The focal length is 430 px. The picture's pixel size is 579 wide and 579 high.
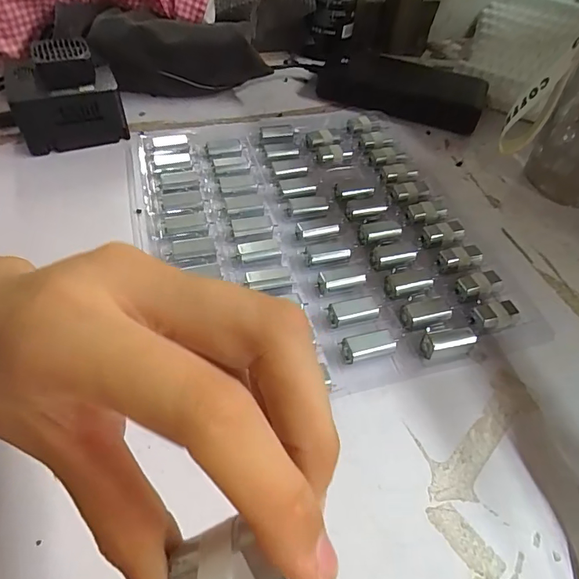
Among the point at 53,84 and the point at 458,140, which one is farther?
the point at 458,140

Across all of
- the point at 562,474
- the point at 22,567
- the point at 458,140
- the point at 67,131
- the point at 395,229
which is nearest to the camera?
the point at 22,567

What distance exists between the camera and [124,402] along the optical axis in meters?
0.085

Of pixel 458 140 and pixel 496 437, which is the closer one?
pixel 496 437

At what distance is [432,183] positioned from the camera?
33.3 cm

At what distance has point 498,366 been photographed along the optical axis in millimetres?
245

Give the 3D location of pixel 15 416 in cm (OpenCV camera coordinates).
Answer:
(-6.8, 3.1, 10.5)

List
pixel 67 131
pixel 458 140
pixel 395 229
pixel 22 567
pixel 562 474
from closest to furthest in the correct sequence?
pixel 22 567 < pixel 562 474 < pixel 395 229 < pixel 67 131 < pixel 458 140

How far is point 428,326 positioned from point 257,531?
0.640 ft

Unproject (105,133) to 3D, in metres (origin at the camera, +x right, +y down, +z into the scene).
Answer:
(-0.148, -0.125, 0.341)

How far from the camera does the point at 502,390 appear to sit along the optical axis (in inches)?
9.38

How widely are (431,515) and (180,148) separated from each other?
11.82 inches

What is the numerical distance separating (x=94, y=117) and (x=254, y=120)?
0.137 m

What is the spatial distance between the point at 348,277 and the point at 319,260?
0.022 meters

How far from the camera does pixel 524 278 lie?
28.6 centimetres

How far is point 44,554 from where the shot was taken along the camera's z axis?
17.8 cm

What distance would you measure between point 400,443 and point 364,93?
0.342 meters

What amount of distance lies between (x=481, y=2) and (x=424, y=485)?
1.908ft

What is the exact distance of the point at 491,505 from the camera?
0.201 meters

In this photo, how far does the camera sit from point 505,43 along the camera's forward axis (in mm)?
467

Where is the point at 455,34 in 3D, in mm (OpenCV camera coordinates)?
(220, -337, 564)

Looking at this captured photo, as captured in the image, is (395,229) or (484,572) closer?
(484,572)

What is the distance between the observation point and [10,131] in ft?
1.147
